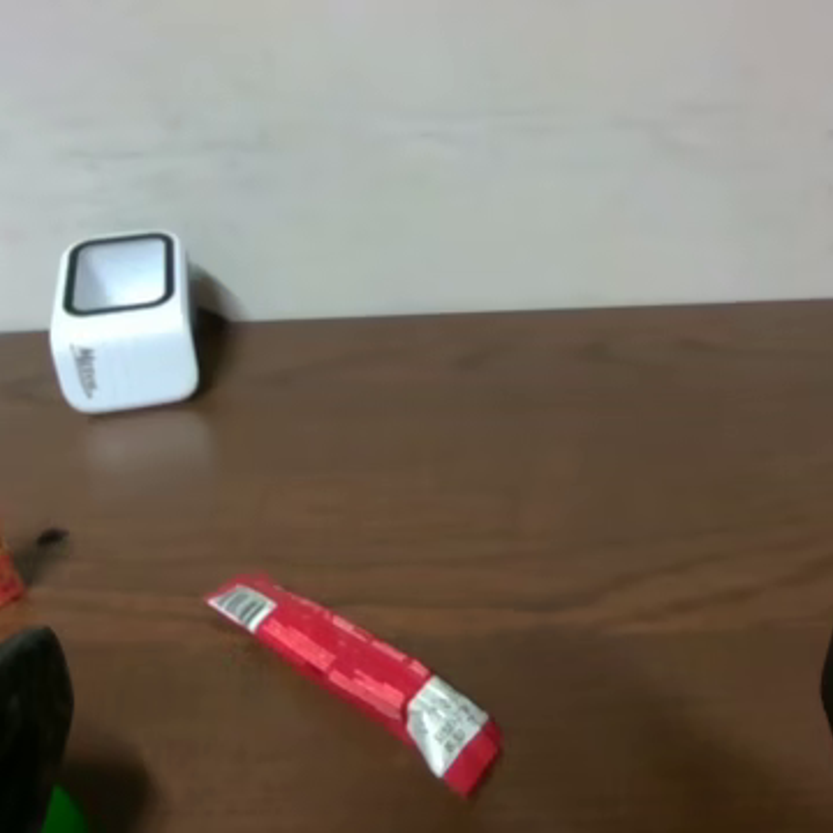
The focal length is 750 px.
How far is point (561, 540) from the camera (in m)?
0.36
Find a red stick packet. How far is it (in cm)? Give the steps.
Pixel: (338, 655)
Opposite edges: (341, 692), (380, 641)
Apparent size = sqrt((380 - 341)^2 + (692 - 641)^2) = 64 px
Actual size: about 2.3 cm
Distance = focal length * actual size / apparent size = 750 * 2.3 / 64 = 27.0 cm
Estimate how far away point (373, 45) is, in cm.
50.4
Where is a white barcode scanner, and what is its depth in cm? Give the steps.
Pixel: (123, 299)
Opposite edges: (51, 331), (193, 313)
Apparent size = sqrt((193 - 51)^2 + (331 - 313)^2) = 143 px
Actual size: about 8.7 cm
Distance = focal length * actual size / apparent size = 750 * 8.7 / 143 = 45.6 cm
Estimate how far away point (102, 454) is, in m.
0.45
